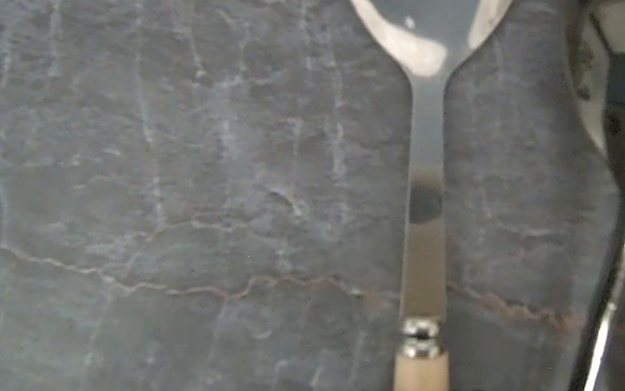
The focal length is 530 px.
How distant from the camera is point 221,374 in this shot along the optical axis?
0.110 m

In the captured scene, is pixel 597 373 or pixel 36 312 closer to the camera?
pixel 597 373

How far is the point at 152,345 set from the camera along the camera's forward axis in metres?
0.113

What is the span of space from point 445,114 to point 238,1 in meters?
0.045

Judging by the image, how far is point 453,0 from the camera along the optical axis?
0.089m

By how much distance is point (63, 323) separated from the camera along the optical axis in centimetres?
11.6

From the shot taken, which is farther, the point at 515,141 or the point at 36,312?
the point at 36,312

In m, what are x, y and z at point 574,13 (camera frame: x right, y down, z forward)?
(0.046, -0.030, 0.084)

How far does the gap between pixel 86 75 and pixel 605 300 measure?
106 mm

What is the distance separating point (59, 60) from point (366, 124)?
0.061m

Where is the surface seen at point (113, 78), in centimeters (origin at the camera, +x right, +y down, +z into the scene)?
(-3.7, -2.2, 11.1)

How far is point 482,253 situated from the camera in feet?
0.320

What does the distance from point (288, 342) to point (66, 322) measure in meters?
0.043

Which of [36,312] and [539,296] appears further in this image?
[36,312]

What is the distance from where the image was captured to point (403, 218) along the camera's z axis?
0.100 meters

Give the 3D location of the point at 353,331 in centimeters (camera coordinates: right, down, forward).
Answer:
(0.9, 2.3, 10.4)

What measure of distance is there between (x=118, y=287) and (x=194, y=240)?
1.7cm

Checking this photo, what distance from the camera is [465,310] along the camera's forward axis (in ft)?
0.324

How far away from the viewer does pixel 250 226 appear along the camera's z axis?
4.21 inches

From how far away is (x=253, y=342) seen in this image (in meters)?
0.108

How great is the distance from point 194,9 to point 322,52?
0.087 ft
